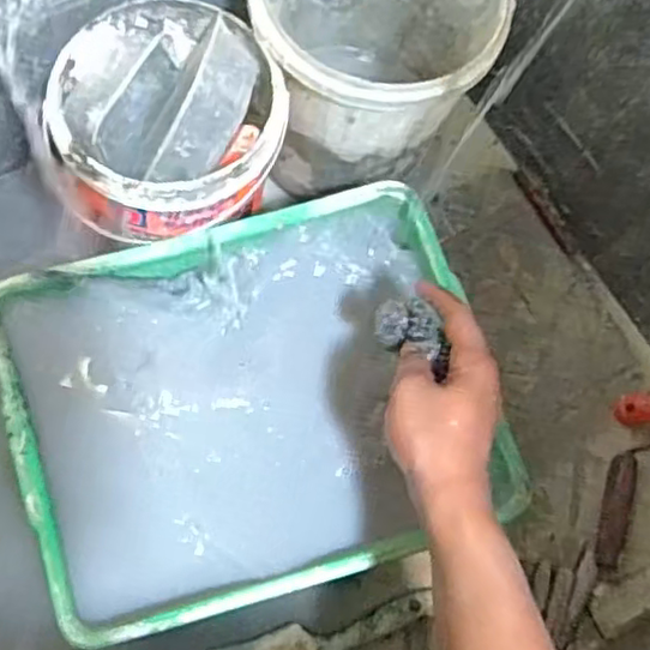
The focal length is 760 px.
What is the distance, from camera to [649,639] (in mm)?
652

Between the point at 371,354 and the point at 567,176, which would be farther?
the point at 567,176

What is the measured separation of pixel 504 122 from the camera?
2.758 ft

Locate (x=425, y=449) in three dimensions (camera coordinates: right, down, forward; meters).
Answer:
(0.060, 0.078, 0.477)

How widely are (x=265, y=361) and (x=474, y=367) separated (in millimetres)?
198

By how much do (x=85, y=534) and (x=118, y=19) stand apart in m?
0.426

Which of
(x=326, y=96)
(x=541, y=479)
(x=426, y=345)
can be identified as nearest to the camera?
(x=426, y=345)

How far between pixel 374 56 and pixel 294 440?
0.427m

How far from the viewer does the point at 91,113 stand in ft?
2.047

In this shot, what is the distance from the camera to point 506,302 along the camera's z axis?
80.2 cm

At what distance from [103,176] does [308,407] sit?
247mm

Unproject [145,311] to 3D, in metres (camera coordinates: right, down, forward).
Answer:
(-0.152, -0.011, 0.633)

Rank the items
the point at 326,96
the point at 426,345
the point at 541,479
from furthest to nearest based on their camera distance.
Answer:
the point at 541,479, the point at 326,96, the point at 426,345

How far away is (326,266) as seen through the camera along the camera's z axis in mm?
679

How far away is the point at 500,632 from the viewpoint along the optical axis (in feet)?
1.368

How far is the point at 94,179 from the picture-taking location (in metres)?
0.598

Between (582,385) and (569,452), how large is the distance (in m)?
0.071

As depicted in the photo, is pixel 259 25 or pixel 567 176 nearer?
pixel 259 25

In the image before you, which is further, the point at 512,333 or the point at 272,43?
the point at 512,333

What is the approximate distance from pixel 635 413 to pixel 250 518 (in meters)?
0.382

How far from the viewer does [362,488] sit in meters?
0.606

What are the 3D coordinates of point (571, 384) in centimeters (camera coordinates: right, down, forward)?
(23.6, 6.2, 78.2)

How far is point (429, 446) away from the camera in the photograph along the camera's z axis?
47.6cm
